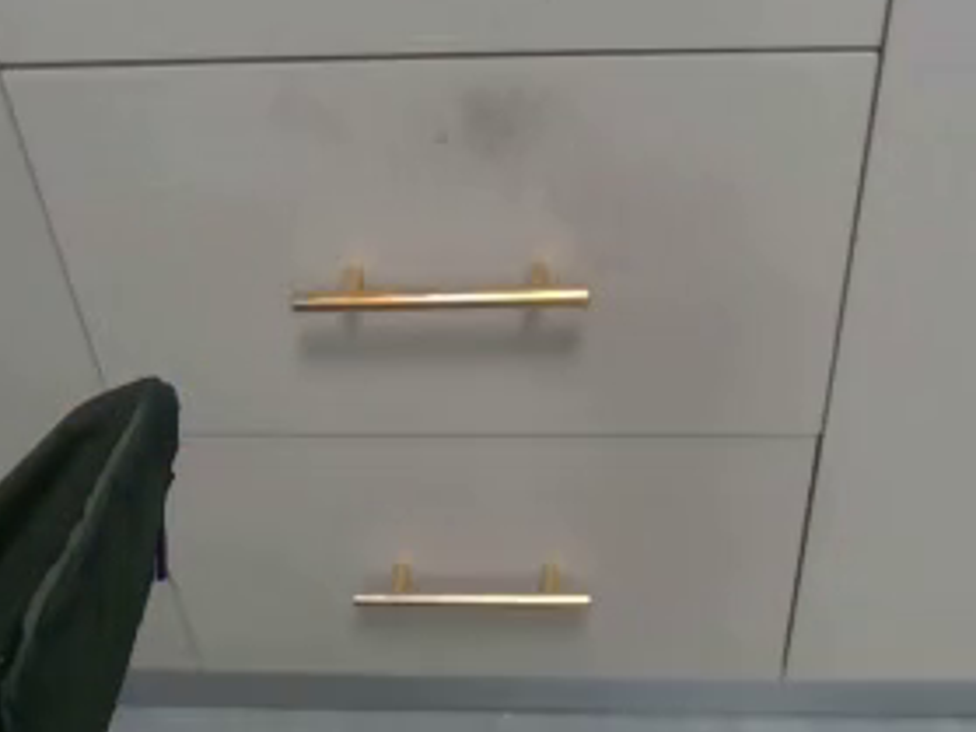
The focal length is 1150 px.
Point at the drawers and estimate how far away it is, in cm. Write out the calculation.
Position in the image: (446, 194)
Edges: (71, 246), (841, 246)
Apparent size = 841 - 71 = 770 px
Actual size ~ 39.5 cm
Distance from the camera = focal length * actual size / apparent size = 1150 * 39.5 / 770 = 59.0 cm
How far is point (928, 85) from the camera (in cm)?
52.0
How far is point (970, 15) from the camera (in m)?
0.500
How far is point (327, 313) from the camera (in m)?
0.612
